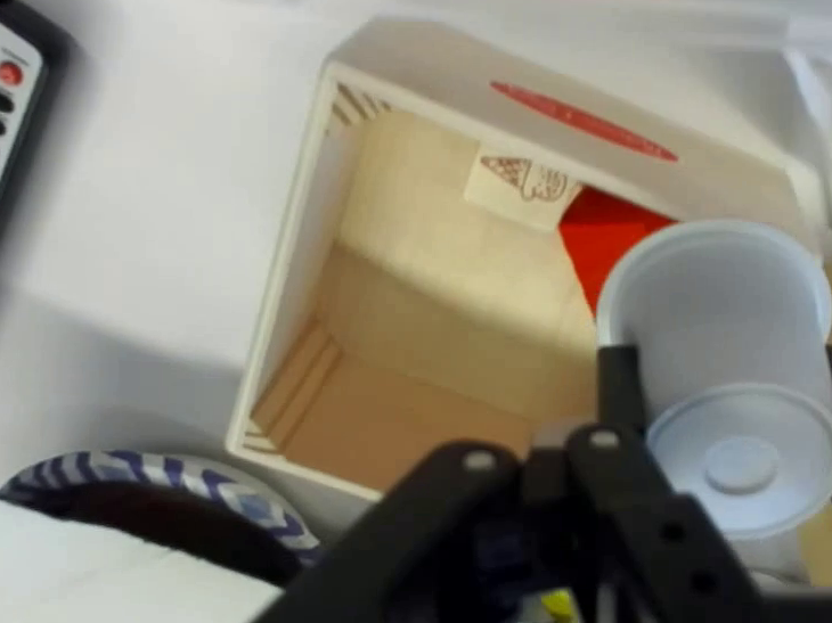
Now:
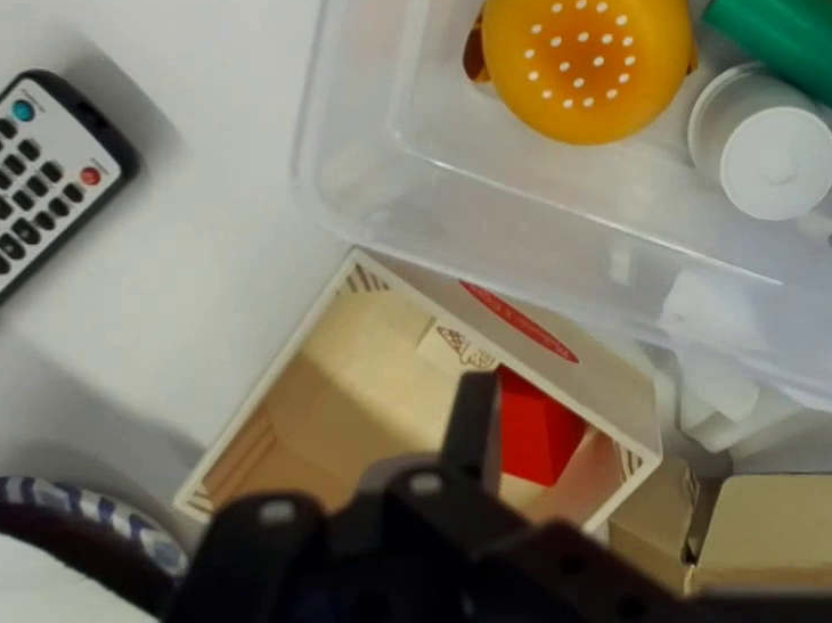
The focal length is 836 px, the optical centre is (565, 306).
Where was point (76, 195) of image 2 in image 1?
[5, 103]
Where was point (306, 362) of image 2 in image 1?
[343, 248]
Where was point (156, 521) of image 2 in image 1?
[240, 471]
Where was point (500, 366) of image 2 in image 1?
[579, 188]
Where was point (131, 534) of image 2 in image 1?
[210, 493]
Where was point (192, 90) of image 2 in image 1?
out of view
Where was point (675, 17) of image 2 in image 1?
out of view
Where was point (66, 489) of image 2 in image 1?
[124, 457]
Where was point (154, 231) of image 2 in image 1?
[122, 133]
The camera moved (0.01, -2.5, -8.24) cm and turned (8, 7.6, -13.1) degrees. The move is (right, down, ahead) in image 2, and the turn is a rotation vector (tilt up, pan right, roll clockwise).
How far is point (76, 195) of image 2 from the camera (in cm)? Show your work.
Same point in image 1: (5, 103)
Lens distortion: small
With the camera's turn undone = (5, 103) rotated by (-8, -7.6, 13.1) degrees = (-93, 67)
Disparity in x = -93 − 76 = -169 px
Pixels from centre = -93 − 565 = -658 px
Depth = (focal length × move right − pixels from centre × move ahead) / disparity = (836 × 0.01 − (-658) × (-8.24)) / (-169) = (8.36 − 5421.92) / (-169) = -5413.56 / (-169) = 32.0 cm
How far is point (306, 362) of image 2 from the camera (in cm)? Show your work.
Same point in image 1: (343, 248)
Lens distortion: small
With the camera's turn undone = (343, 248) rotated by (-8, -7.6, 13.1) degrees = (228, 300)
Disparity in x = 228 − 306 = -78 px
Pixels from centre = 228 − 565 = -337 px
Depth = (focal length × move right − pixels from centre × move ahead) / disparity = (836 × 0.01 − (-337) × (-8.24)) / (-78) = (8.36 − 2776.88) / (-78) = -2768.52 / (-78) = 35.5 cm
